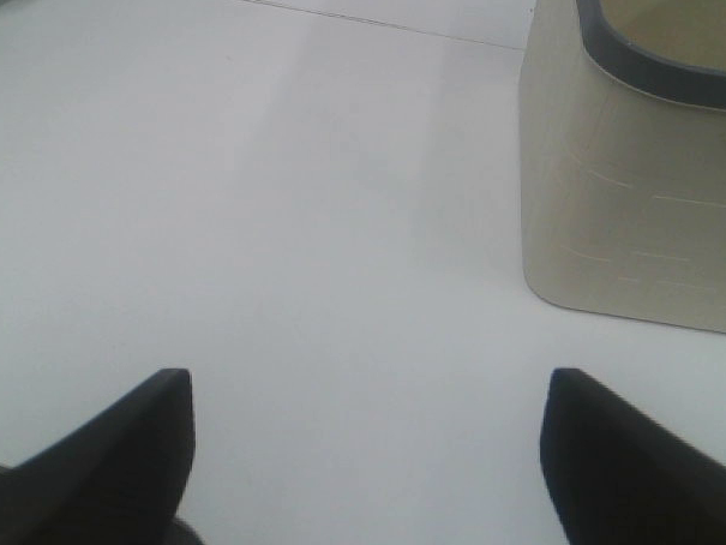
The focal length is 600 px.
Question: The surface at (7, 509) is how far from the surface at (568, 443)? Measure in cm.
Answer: 8.7cm

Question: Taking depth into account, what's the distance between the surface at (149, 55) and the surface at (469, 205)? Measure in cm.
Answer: 37.4cm

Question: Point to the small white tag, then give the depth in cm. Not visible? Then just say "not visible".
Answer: not visible

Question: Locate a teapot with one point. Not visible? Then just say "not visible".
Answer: not visible

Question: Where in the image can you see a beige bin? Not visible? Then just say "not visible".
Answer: (639, 192)

